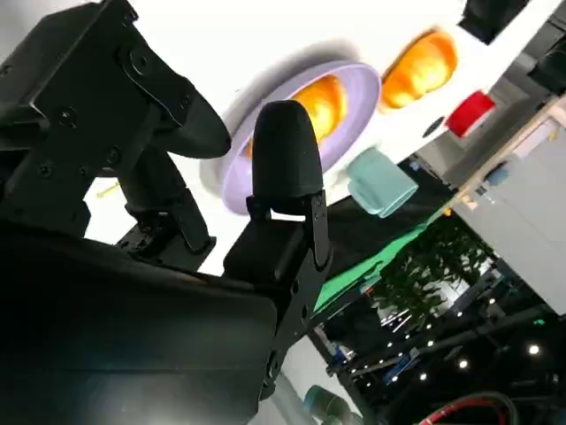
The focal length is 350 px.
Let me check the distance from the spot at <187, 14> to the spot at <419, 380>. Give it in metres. 5.26 metres.
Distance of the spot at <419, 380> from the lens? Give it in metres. 4.55 metres.
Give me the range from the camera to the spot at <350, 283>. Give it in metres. 1.17 metres.
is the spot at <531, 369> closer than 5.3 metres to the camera Yes.
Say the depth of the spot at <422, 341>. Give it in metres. 4.27 metres.
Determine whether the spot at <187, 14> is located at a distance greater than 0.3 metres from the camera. No.
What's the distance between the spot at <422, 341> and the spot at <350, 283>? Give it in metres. 3.68 metres.
